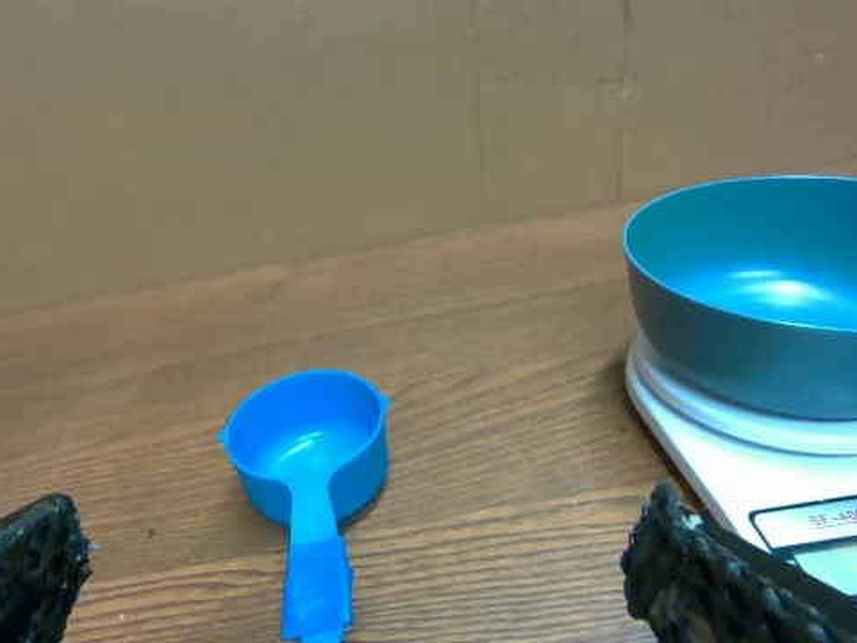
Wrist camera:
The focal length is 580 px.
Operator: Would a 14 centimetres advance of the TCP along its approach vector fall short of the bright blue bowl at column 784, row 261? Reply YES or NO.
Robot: YES
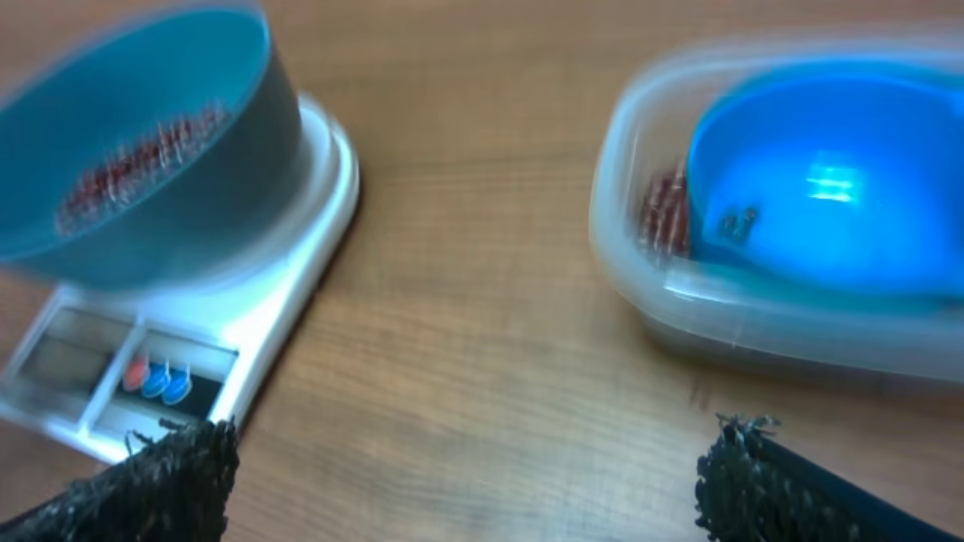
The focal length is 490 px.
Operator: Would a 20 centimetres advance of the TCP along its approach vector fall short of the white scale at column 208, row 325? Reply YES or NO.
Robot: NO
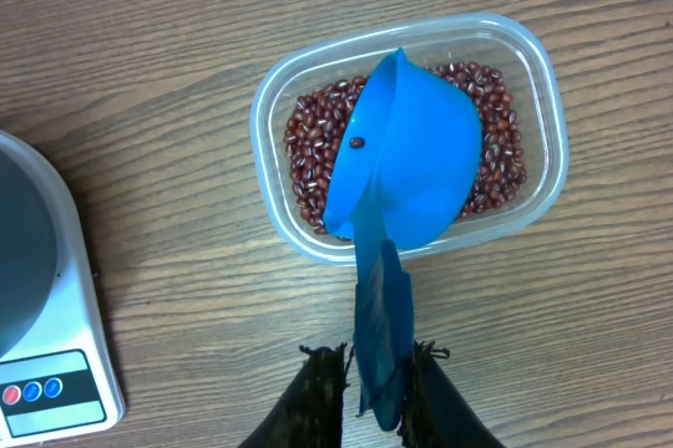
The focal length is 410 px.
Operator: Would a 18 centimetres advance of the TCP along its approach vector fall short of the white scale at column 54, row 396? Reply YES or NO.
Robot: NO
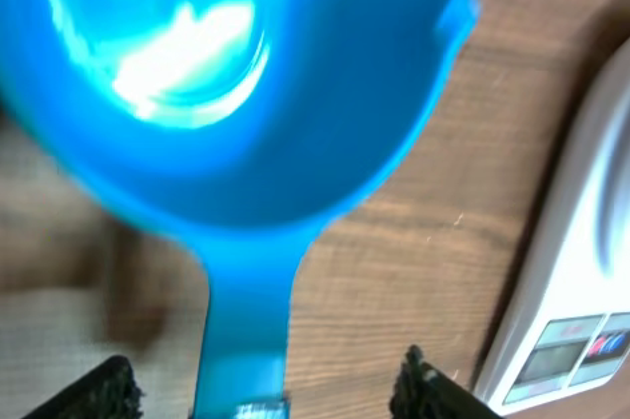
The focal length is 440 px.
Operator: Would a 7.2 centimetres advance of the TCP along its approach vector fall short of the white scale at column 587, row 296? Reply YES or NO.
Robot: YES
